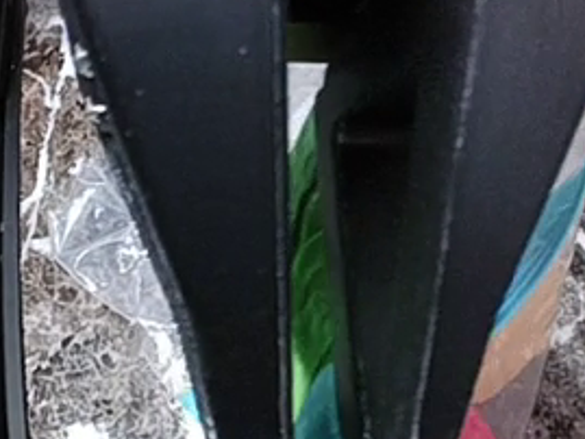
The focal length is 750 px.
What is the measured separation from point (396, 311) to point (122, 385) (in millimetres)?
214

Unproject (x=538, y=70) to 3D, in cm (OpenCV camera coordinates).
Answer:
(2.3, -1.4, 6.8)

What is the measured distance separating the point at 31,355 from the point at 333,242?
23.6 centimetres

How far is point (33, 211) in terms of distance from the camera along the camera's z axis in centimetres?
33.1

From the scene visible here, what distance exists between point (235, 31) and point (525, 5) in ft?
0.089

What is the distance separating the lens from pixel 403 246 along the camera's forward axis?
0.073 m

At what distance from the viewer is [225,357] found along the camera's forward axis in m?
0.070

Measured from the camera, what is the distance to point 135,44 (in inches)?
2.38

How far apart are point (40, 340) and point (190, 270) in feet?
0.810

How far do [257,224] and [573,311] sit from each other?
0.196 meters

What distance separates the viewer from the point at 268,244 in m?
0.067

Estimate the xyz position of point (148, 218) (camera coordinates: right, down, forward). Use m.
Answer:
(-0.013, 0.000, 0.065)

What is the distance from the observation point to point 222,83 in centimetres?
6.3

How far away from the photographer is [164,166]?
6.4cm

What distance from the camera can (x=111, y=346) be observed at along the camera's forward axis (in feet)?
0.917

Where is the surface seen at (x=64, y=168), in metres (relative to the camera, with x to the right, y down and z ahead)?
(-0.107, -0.024, 0.340)

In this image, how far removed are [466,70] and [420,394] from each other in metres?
0.032

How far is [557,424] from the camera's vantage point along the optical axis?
21.7cm
